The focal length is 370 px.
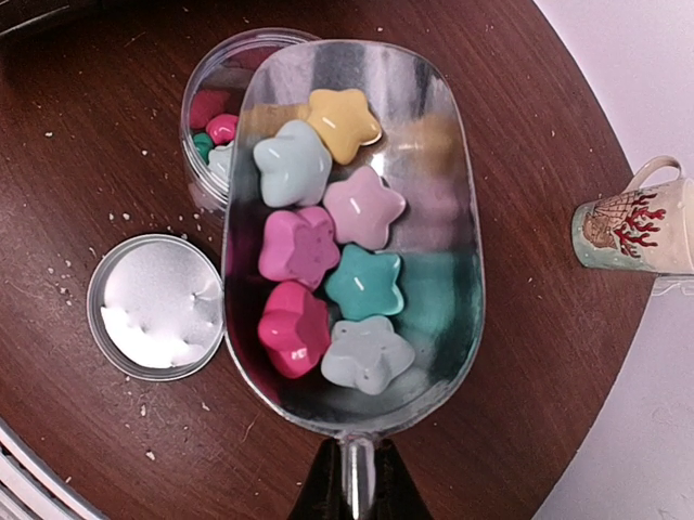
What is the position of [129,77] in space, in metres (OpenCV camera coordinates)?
(-0.149, -0.121, 0.195)

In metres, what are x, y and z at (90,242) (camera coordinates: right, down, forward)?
(-0.159, -0.009, 0.184)

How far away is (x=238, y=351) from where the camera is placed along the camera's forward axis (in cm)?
7.8

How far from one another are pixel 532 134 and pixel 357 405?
357 mm

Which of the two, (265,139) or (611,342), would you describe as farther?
(611,342)

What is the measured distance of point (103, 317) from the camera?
184 millimetres

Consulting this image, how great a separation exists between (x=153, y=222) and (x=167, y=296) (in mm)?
46

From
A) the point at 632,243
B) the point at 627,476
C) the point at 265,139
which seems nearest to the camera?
the point at 265,139

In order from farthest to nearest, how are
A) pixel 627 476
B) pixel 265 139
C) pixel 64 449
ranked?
1. pixel 627 476
2. pixel 64 449
3. pixel 265 139

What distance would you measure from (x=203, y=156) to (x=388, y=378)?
168 mm

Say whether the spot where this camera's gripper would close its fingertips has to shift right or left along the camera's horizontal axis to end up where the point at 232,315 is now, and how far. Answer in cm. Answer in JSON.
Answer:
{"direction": "left", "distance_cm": 2.9}

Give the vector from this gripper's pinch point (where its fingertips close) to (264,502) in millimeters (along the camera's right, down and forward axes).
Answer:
(-65, 120, 125)

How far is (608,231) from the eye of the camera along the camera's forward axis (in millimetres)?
309

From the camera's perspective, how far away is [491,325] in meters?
0.30

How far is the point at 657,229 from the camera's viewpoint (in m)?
0.25

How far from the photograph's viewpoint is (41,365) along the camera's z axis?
16.6 cm

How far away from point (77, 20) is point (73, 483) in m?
0.33

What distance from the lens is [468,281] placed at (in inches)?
3.54

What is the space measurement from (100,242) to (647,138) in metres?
0.65

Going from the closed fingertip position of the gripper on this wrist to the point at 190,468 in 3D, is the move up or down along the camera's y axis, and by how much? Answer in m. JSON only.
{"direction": "down", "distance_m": 0.085}

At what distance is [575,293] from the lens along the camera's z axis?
357mm

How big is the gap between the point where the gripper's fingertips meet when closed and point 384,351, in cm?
3.0

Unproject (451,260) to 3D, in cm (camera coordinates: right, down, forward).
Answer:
(2.7, 0.1, 9.7)

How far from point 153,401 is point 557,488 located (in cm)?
48.5

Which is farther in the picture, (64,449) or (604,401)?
(604,401)

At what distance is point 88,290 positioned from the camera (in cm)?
18.2

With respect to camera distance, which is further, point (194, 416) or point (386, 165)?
point (194, 416)
